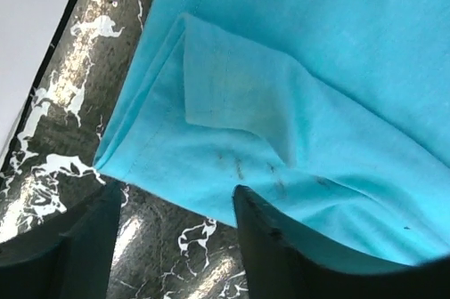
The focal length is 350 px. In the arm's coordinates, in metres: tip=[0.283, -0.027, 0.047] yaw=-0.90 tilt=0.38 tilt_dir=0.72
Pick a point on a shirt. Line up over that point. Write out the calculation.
Shirt: at (297, 66)
Where the gripper would land: (179, 156)
Gap right in the image ≈ 0.049 m
Gap up in the image ≈ 0.050 m
Image right, in the arm's axes = (cos(yaw), sin(yaw)) = (cos(-0.90), sin(-0.90)) = (0.622, -0.783)
Image up, in the arm's axes = (-sin(yaw), cos(yaw)) = (0.783, 0.622)
Move = gap right · image right + gap up · image up = 0.049 · (0.622, -0.783) + 0.050 · (0.783, 0.622) = (0.070, -0.007) m
Goal = tip + move = (0.283, -0.027) + (0.070, -0.007) = (0.353, -0.034) m
Distance to move = √(0.070² + (-0.007)²) = 0.070 m
Lined up before moving (within 0.02 m)? 0.070 ≥ 0.02, so no
